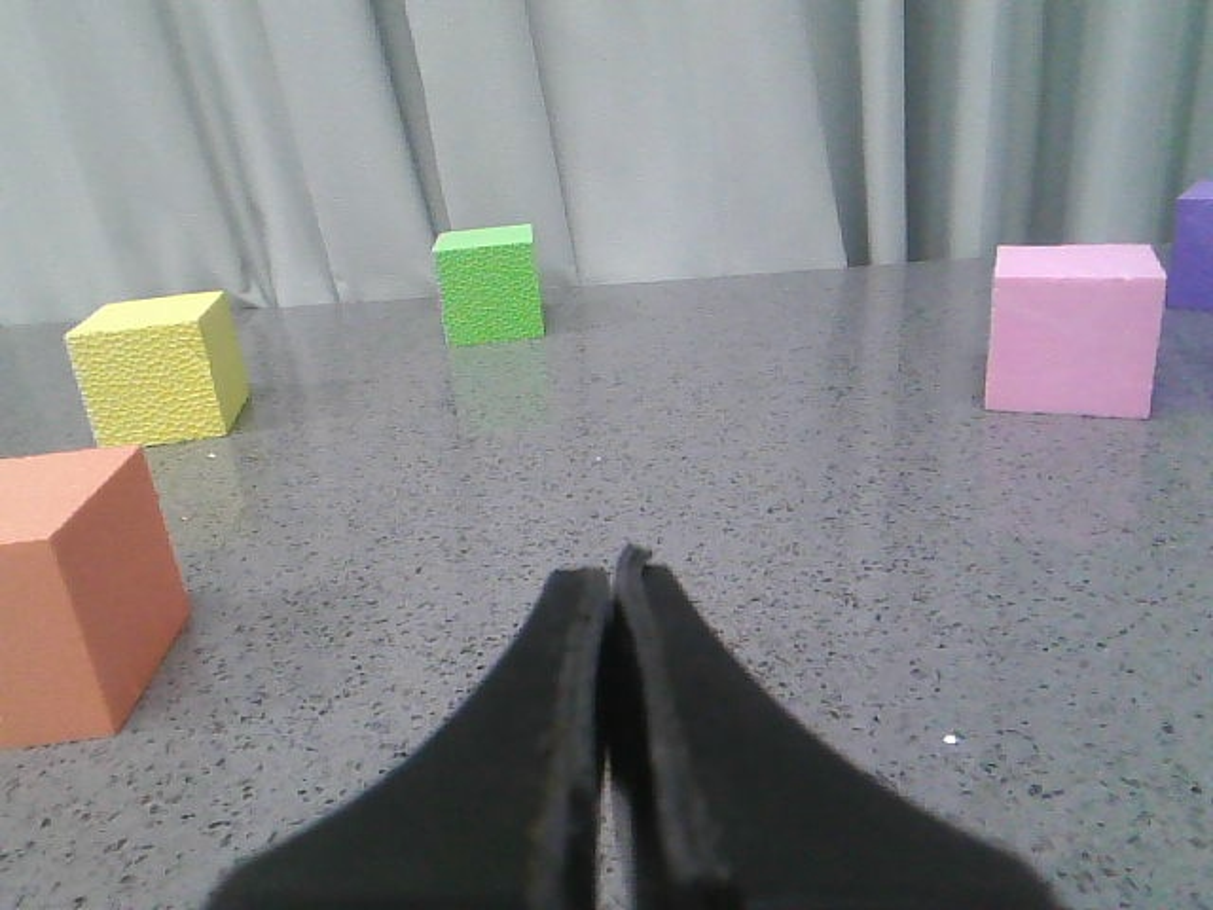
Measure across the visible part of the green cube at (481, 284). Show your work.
True size ≈ 5.8 cm
Opposite edges: (441, 290), (537, 278)
Size in the image = √((537 − 441)² + (290 − 278)²) = 97 px
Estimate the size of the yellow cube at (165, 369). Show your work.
True size ≈ 7.9 cm
Opposite edges: (78, 381), (241, 359)
Size in the image = √((241 − 78)² + (381 − 359)²) = 164 px
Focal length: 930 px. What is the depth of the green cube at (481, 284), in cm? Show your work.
Depth = focal length × true size ÷ size in the image = 930 × 5.8 ÷ 97 = 55.6 cm
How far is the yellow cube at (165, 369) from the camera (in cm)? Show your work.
Depth = focal length × true size ÷ size in the image = 930 × 7.9 ÷ 164 = 44.8 cm
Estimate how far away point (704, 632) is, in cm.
10.1
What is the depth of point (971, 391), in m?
0.429
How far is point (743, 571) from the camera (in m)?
0.305
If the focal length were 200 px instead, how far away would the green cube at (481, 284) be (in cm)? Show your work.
Depth = focal length × true size ÷ size in the image = 200 × 5.8 ÷ 97 = 12.0 cm
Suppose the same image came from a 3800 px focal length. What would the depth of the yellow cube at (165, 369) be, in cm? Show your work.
Depth = focal length × true size ÷ size in the image = 3800 × 7.9 ÷ 164 = 183.0 cm
